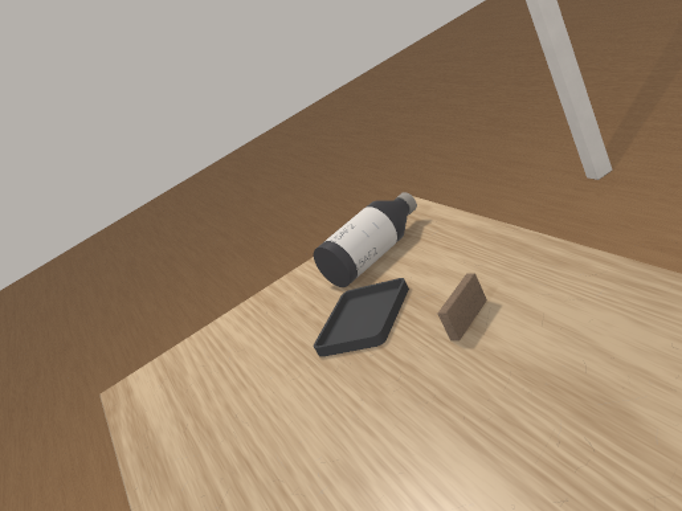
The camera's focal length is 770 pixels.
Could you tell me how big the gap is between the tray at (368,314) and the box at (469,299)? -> 9 centimetres.
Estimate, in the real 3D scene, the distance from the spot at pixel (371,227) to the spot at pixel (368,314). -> 15 centimetres.
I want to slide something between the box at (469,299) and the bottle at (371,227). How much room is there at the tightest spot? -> 21 centimetres.
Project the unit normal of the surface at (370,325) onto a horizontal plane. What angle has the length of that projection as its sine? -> 1°.
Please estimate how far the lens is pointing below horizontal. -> 22°.
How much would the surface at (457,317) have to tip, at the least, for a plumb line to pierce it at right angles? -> 90°.
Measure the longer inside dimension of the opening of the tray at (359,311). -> 11 centimetres.
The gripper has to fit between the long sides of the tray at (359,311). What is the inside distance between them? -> 8 centimetres.
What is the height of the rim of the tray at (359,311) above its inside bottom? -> 1 centimetre.
